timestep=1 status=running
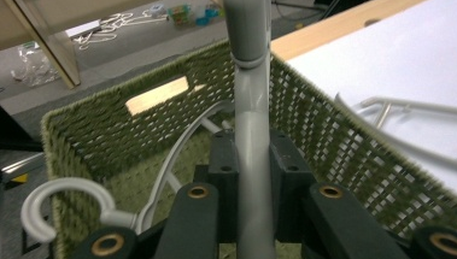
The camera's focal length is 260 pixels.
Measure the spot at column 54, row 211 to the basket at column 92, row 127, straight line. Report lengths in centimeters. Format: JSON {"estimate_cm": 11.8}
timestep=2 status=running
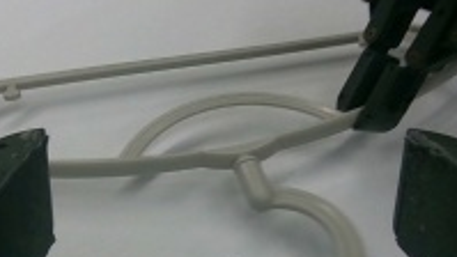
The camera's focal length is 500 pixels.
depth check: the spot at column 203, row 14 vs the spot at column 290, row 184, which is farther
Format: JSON {"estimate": "spot at column 203, row 14"}
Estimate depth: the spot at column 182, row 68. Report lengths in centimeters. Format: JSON {"estimate_cm": 33.9}
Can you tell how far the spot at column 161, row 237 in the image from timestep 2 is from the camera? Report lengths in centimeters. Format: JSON {"estimate_cm": 23.7}
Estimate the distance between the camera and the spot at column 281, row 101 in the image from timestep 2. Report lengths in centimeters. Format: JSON {"estimate_cm": 30.6}
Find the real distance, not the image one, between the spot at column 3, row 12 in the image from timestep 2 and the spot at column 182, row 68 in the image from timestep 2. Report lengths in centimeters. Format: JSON {"estimate_cm": 16.9}
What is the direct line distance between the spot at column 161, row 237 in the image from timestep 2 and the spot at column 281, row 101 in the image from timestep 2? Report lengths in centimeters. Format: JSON {"estimate_cm": 11.6}
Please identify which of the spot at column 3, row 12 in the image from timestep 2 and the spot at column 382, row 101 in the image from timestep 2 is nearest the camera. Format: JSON {"estimate": "spot at column 382, row 101 in the image from timestep 2"}
